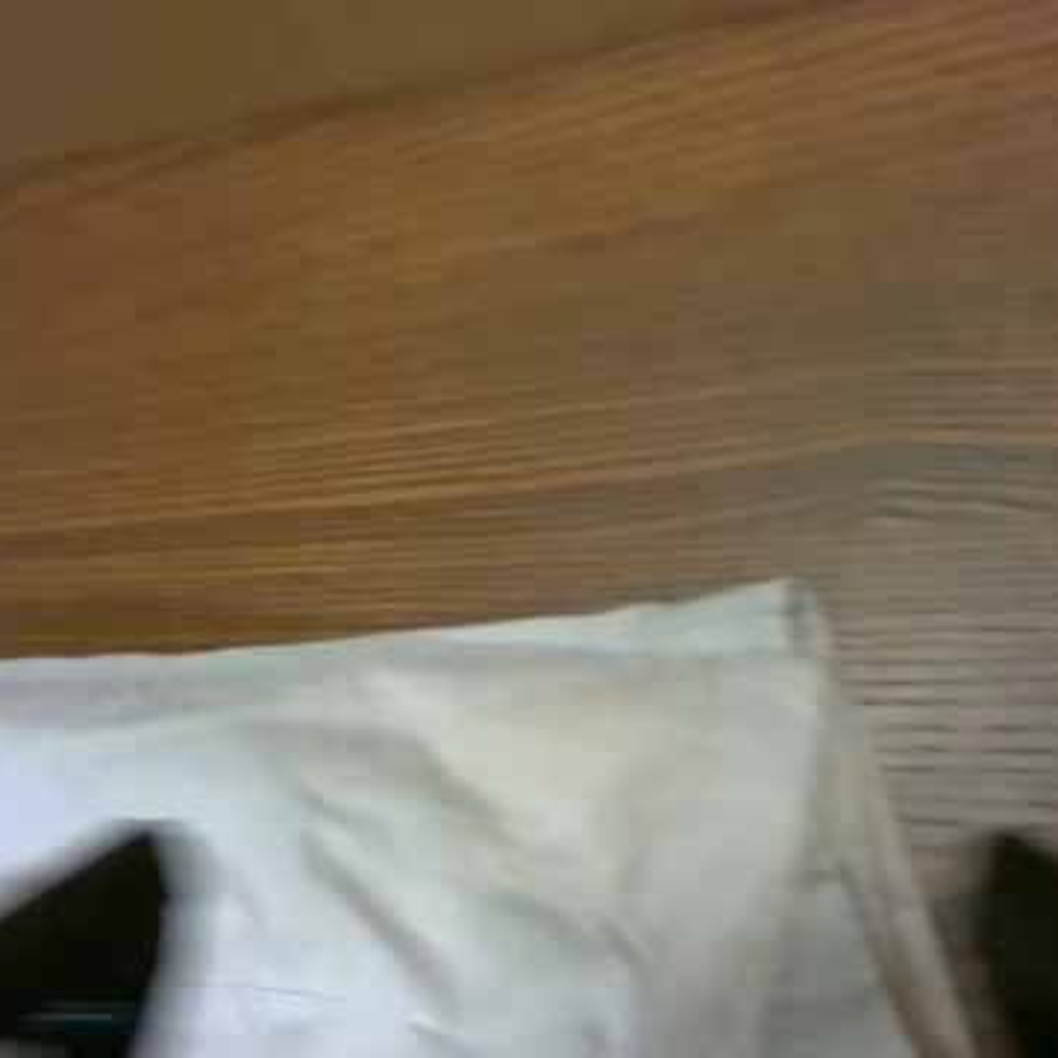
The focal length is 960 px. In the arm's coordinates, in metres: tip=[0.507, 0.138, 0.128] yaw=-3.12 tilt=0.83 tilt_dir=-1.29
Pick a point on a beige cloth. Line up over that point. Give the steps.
Beige cloth: pixel (545, 853)
Going straight down, the gripper lands at: (730, 883)
Offset right in the picture ≈ -0.044 m
Offset up in the picture ≈ 0.006 m
Picture right, in the arm's axes = (cos(yaw), sin(yaw)) = (cos(-3.12), sin(-3.12)) = (-1.000, -0.022)
Picture up, in the arm's axes = (-sin(yaw), cos(yaw)) = (0.022, -1.000)
Move = offset right × picture right + offset up × picture up = -0.044 × (-1.000, -0.022) + 0.006 × (0.022, -1.000) = (0.044, -0.005) m
Goal = tip + move = (0.507, 0.138) + (0.044, -0.005) = (0.551, 0.133) m
Distance to move = √(0.044² + (-0.005)²) = 0.044 m
Lined up before moving (within 0.02 m)? 0.044 ≥ 0.02, so no
